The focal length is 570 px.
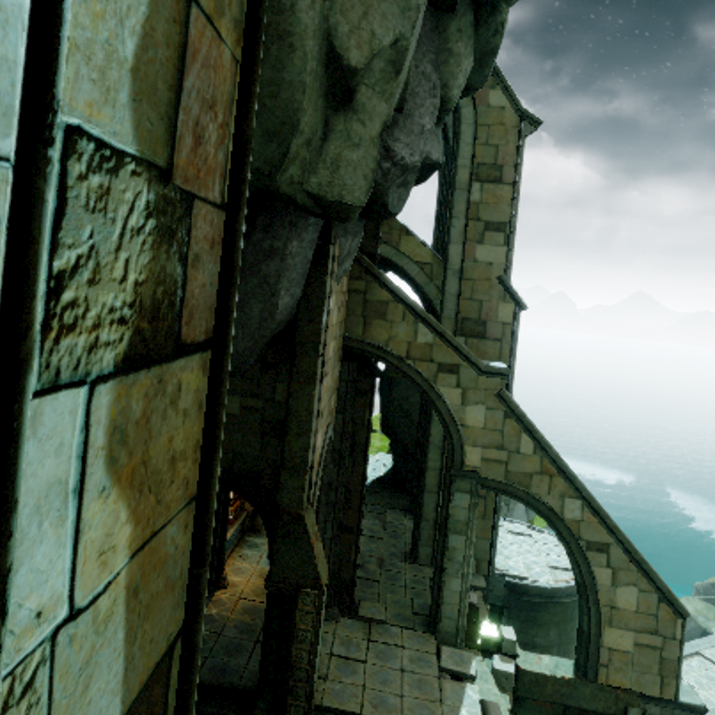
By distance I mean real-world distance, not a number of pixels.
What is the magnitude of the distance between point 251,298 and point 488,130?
1228 cm

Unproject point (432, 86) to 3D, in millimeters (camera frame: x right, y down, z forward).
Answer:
(1662, -6154, 12227)

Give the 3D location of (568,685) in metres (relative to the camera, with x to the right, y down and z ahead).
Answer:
(5.42, 8.39, 16.65)

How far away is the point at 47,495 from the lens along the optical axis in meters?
1.46

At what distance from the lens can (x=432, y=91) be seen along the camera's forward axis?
1226 cm

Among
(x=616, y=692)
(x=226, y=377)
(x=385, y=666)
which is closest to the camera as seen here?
(x=226, y=377)

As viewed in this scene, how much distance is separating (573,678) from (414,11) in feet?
55.1

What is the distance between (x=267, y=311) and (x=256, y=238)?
1492mm

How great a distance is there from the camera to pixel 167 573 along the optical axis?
2.45m

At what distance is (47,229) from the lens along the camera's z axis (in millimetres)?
1161

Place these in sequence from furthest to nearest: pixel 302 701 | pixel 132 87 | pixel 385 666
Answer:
pixel 385 666 > pixel 302 701 > pixel 132 87

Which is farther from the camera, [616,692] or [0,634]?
[616,692]

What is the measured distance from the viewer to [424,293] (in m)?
19.9

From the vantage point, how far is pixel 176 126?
1.87 meters

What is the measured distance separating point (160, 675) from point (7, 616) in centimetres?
149

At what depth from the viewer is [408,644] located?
16304 mm

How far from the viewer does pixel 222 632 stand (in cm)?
1569

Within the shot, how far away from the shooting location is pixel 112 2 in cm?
136

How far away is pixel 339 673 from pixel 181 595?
13.7 m

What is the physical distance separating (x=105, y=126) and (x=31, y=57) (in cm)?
36

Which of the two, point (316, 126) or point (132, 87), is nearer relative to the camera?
point (132, 87)

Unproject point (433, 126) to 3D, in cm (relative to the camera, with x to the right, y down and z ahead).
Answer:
(173, -535, 1261)

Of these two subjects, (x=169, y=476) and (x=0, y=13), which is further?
(x=169, y=476)
